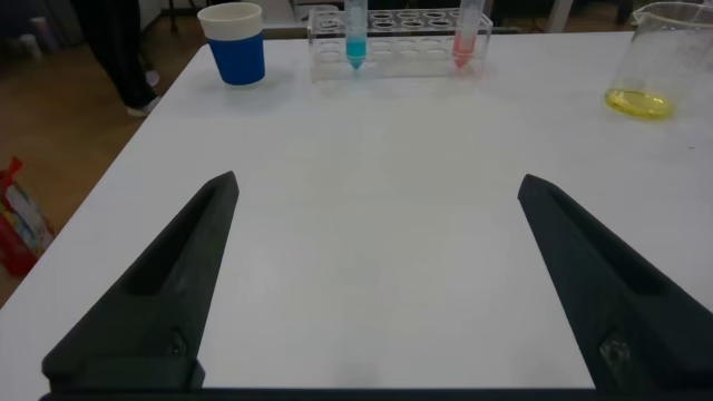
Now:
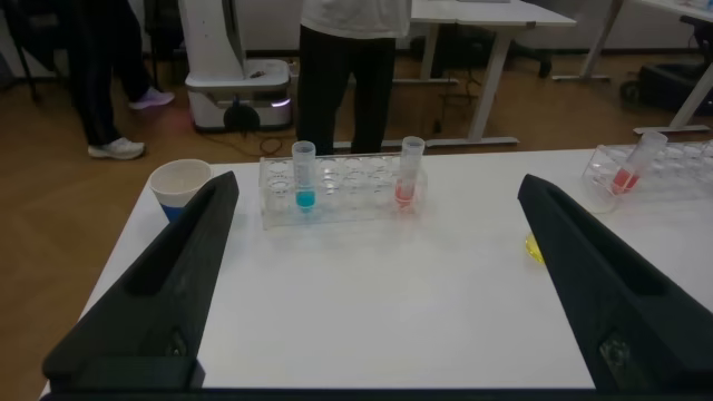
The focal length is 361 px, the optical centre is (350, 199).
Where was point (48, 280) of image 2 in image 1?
hidden
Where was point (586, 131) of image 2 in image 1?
hidden
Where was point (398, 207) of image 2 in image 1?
[457, 62]
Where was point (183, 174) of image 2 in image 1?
[232, 14]
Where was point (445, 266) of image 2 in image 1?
[510, 110]
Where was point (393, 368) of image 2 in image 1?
[451, 182]
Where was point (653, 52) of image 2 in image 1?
out of view
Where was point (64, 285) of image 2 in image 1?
hidden
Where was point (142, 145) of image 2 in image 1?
hidden
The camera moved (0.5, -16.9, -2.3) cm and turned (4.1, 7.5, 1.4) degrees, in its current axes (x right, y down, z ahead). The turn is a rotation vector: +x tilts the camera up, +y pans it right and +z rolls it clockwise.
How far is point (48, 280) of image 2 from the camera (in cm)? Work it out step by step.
In image 1: hidden, so can't triangulate
Depth by eye ≈ 126.8 cm
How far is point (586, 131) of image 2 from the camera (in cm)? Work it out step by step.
In image 1: hidden, so can't triangulate
Depth by eye ≈ 235.7 cm
